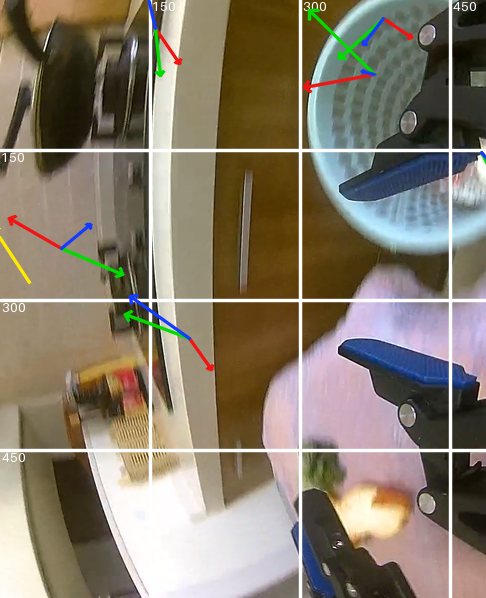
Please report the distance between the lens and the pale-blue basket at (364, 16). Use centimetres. 21.0 centimeters
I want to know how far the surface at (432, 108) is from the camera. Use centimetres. 5.4 centimeters
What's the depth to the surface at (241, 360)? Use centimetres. 48.0 centimeters
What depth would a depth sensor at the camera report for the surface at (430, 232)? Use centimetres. 23.5 centimeters
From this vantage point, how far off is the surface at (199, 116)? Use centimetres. 27.3 centimeters
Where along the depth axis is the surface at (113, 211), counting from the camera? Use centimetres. 80.3 centimeters
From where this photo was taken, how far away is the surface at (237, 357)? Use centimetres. 47.2 centimeters
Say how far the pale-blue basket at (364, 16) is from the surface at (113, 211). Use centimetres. 77.1 centimeters
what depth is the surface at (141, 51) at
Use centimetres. 33.1 centimeters
